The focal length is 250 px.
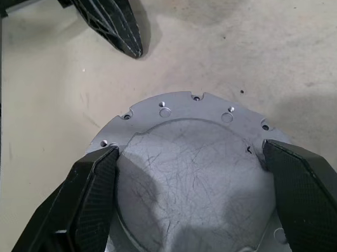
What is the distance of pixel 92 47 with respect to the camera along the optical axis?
0.172m

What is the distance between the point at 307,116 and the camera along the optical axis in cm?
13.2

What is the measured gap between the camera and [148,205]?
9.1 centimetres

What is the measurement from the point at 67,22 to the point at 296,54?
0.518 ft

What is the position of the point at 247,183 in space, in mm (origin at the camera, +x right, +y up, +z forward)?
(29, -21, 93)

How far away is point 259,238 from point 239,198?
15 mm

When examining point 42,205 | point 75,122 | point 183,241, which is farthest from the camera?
point 75,122

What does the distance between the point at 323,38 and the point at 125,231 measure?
155mm

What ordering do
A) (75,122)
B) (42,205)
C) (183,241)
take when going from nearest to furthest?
1. (42,205)
2. (183,241)
3. (75,122)

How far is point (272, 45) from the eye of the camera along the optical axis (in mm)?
154

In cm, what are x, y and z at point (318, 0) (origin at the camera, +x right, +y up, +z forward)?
(9.8, 8.2, 16.5)

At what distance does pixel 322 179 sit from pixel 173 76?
0.106 meters

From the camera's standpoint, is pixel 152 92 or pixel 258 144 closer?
pixel 258 144

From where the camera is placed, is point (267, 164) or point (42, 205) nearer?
point (42, 205)

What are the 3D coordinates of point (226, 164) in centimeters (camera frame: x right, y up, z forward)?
(2.2, -1.5, 9.7)

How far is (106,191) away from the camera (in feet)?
0.272

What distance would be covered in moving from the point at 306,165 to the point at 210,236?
39 mm

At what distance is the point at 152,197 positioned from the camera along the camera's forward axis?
9.2 cm

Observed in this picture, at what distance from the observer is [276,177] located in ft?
0.295

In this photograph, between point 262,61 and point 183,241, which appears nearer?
point 183,241

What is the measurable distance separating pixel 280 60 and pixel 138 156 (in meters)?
0.105

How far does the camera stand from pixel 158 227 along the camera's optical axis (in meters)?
0.087

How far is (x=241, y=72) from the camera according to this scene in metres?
0.150
